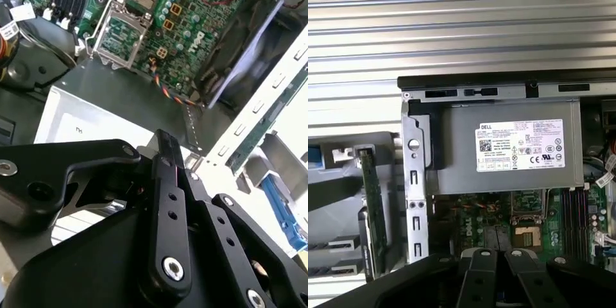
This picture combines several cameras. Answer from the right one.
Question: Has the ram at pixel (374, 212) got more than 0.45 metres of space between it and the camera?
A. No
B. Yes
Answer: A.

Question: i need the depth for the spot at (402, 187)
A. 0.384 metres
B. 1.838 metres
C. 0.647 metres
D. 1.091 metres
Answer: A.

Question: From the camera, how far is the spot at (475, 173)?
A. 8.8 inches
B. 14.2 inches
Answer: A.

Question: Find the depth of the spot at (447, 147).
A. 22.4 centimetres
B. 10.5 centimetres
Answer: A.

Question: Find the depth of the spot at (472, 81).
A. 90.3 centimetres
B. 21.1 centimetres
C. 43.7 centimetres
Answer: B.

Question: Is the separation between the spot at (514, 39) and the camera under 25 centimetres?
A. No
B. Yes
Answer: A.

